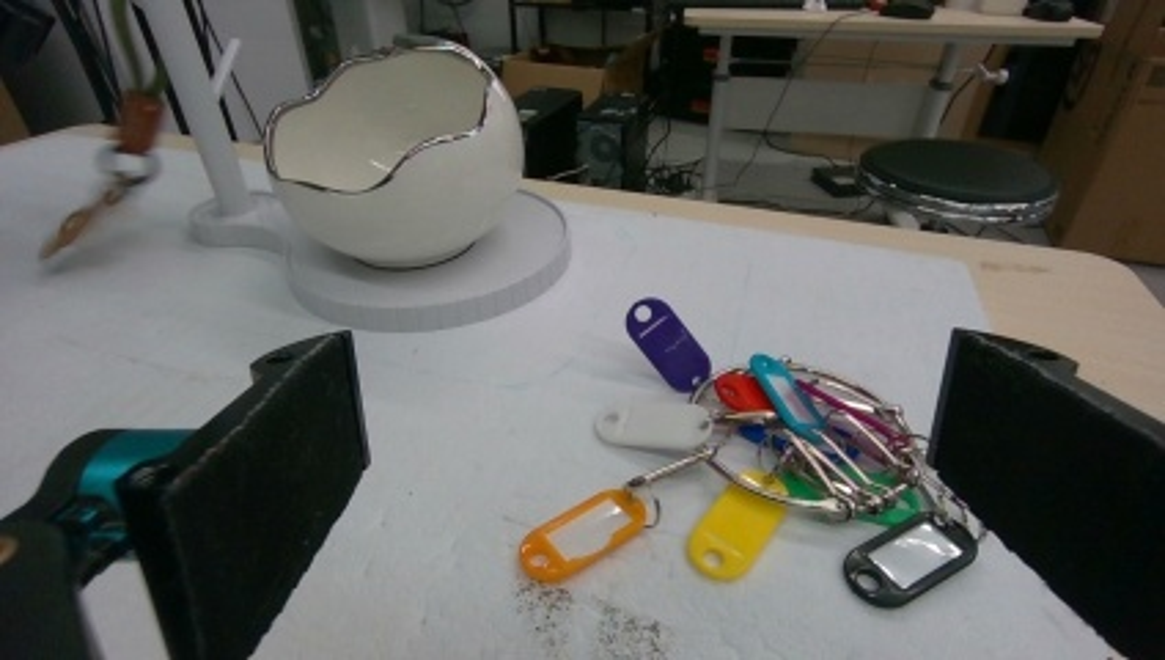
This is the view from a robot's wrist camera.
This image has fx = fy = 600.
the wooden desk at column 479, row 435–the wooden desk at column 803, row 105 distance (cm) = 176.9
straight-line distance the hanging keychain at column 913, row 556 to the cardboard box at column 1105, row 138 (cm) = 195.4
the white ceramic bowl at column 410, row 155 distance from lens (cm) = 27.0
